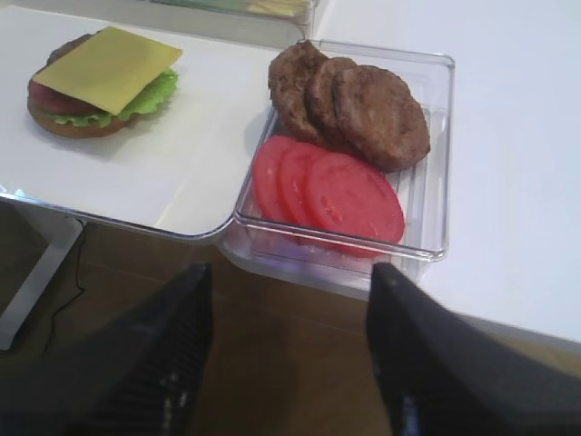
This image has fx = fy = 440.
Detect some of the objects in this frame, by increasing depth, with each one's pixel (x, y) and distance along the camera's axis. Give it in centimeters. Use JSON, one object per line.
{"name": "red tomato slice", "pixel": [265, 168], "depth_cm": 29.7}
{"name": "clear plastic container", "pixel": [258, 244], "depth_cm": 30.6}
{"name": "red tomato slice", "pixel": [345, 194], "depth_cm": 30.7}
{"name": "red tomato slice", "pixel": [296, 162], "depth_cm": 31.0}
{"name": "brown burger patty", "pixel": [319, 98], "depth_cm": 33.0}
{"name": "brown burger patty", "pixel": [290, 73], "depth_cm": 33.7}
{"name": "brown burger patty", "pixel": [377, 111], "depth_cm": 34.0}
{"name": "red tomato slice", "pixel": [51, 101], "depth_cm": 35.4}
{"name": "white cutting board", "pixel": [182, 170], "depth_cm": 35.9}
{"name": "yellow cheese slice", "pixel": [106, 72], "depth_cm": 36.0}
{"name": "brown burger bun", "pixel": [93, 130], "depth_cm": 36.7}
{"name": "green lettuce leaf", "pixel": [163, 86], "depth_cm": 38.3}
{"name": "brown burger patty", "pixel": [68, 46], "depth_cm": 38.4}

